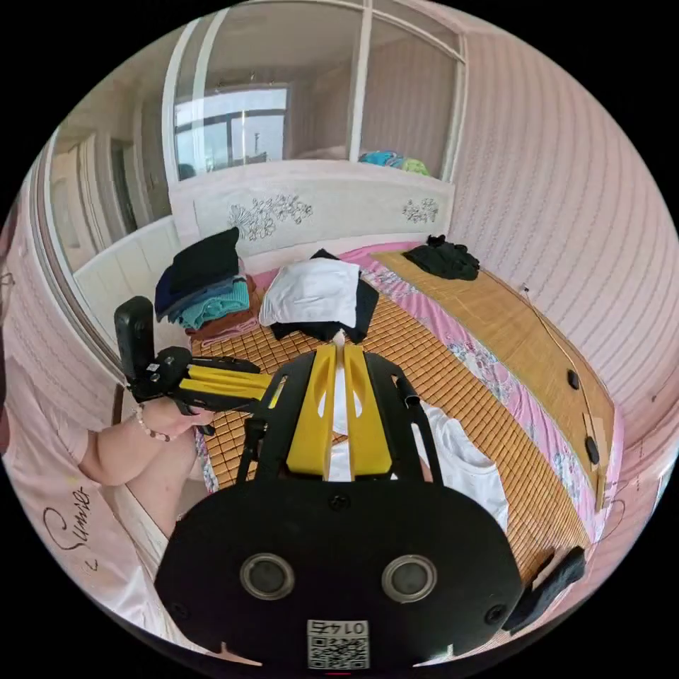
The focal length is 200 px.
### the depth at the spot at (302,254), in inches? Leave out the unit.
39.4

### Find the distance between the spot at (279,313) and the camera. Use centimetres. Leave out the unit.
61.2

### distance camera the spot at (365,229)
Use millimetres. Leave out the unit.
1081

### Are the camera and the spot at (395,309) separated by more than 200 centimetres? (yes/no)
no

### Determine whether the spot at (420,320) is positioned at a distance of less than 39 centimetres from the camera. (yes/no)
no

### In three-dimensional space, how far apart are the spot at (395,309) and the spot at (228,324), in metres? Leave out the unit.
0.663

